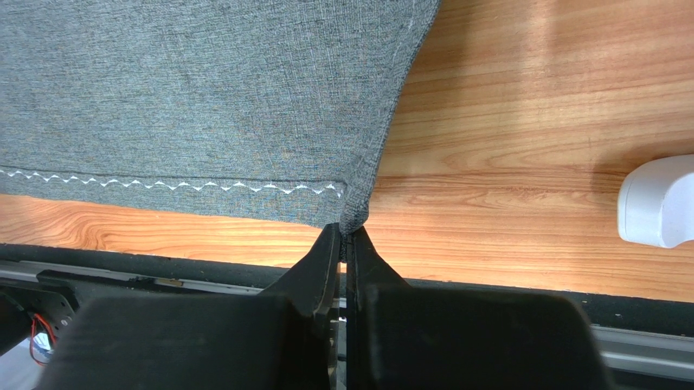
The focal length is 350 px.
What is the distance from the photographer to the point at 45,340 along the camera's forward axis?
1.319 feet

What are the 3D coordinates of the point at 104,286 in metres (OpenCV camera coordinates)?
(-0.233, 0.091, 0.339)

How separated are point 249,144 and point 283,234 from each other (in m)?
0.064

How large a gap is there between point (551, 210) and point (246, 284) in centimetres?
21.9

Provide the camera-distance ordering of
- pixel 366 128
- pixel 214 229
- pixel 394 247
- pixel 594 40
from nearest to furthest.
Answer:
pixel 594 40, pixel 366 128, pixel 394 247, pixel 214 229

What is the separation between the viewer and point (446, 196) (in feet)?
0.604

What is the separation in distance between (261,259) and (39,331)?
33.8cm

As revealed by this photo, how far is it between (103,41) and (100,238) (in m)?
0.177

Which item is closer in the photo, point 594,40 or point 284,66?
point 594,40

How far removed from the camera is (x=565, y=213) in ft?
0.551

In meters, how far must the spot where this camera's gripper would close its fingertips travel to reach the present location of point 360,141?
0.055

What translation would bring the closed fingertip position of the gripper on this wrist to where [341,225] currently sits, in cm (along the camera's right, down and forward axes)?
(0.0, -0.4, -0.7)

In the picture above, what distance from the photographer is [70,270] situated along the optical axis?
0.364 meters

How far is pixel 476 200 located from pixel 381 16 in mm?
101

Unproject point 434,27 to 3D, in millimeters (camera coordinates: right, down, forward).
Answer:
(40, -73, 152)

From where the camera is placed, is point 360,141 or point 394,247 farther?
point 394,247

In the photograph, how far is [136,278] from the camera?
0.329m

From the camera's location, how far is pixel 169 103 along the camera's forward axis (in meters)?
0.217

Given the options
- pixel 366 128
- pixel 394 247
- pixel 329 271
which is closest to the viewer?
pixel 329 271

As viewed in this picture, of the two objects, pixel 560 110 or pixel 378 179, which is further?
pixel 378 179

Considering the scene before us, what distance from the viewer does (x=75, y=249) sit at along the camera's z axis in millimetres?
333

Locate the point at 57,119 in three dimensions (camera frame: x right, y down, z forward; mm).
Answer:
(-212, -55, 257)

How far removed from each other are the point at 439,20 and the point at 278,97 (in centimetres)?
8.9

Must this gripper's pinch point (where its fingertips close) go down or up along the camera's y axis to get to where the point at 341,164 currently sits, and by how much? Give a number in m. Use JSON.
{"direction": "up", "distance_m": 0.033}

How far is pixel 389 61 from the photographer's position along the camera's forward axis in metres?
0.162

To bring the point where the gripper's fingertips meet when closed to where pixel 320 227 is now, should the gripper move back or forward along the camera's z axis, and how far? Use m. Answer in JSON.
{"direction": "forward", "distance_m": 0.066}

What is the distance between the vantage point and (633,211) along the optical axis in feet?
0.439
